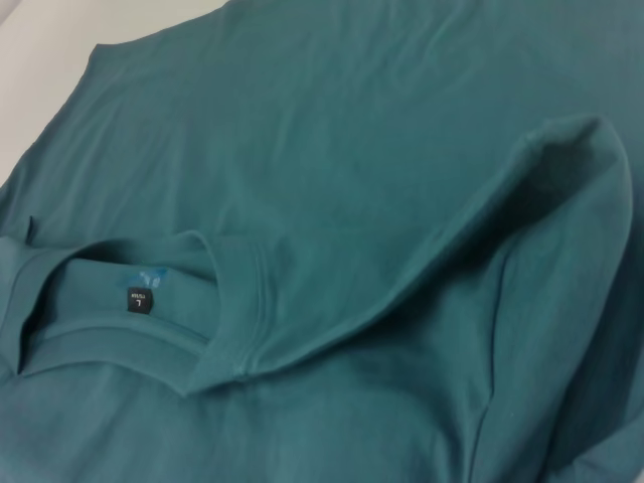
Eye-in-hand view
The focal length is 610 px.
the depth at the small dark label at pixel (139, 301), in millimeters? The depth is 362 mm.
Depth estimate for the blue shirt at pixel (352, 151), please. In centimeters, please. 36.4 cm.
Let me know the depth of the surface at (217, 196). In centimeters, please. 39.9 cm.
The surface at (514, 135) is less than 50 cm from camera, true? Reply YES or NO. YES
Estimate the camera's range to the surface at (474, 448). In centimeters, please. The camera is 22.1 cm from the surface at (474, 448).
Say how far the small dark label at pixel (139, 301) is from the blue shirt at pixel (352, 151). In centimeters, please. It comes to 15.5 cm.
